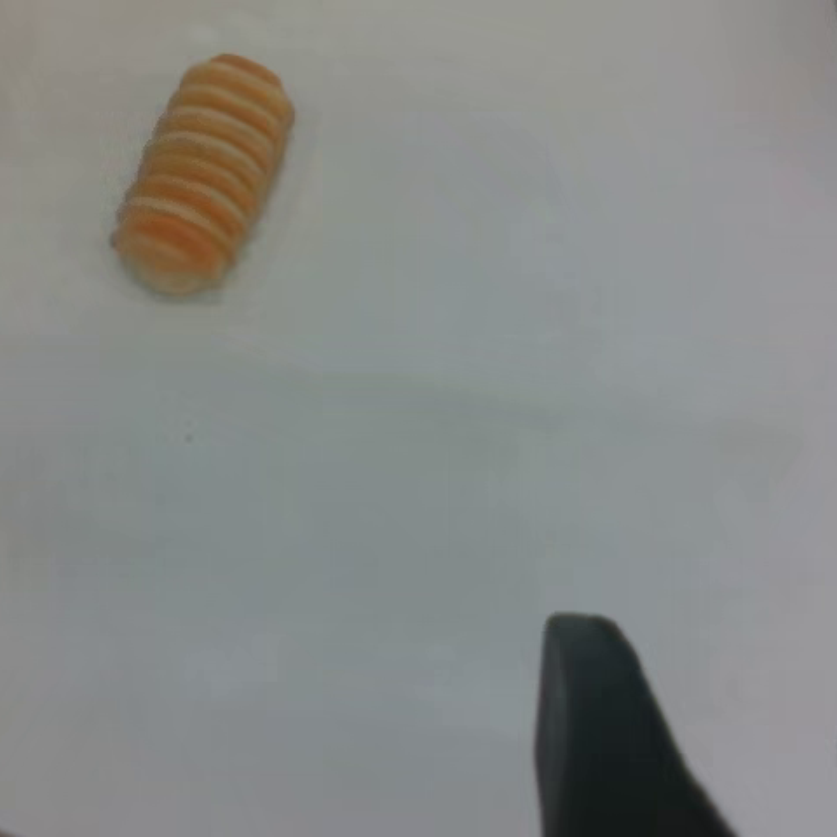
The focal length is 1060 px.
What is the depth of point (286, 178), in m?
0.571
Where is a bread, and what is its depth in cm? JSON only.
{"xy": [206, 173], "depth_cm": 51.0}
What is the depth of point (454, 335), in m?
0.525
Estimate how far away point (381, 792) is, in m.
0.411
